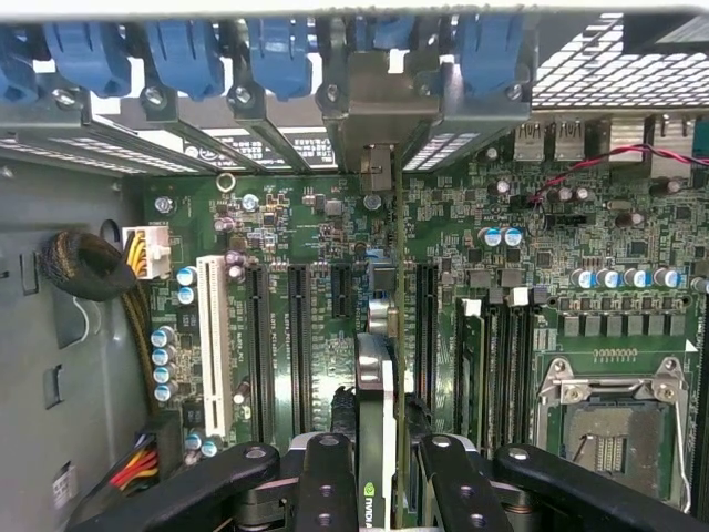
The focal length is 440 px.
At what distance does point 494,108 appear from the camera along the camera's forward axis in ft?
0.323

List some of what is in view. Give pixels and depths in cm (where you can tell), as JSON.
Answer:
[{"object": "motherboard", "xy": [309, 221], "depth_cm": 21.0}, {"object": "gpu", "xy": [376, 382]}]

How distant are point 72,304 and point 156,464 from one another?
85 mm

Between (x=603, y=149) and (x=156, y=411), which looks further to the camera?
(x=156, y=411)

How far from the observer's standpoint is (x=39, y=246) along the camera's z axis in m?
0.151

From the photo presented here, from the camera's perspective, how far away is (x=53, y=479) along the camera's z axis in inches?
6.20

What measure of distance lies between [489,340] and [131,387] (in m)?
0.175

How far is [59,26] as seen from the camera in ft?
0.272

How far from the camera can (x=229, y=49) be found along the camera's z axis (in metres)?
0.092

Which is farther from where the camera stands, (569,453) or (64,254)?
(569,453)

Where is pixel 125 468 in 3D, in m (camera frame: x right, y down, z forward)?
(-0.097, 0.084, 0.183)

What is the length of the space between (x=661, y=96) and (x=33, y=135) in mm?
199

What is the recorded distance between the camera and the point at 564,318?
21.2cm

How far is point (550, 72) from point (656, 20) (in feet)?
0.207

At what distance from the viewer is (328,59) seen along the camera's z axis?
9.6cm

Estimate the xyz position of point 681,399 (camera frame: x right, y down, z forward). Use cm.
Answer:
(16.6, 6.5, 21.8)

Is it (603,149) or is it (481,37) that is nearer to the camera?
(481,37)

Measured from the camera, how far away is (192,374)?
0.713 feet
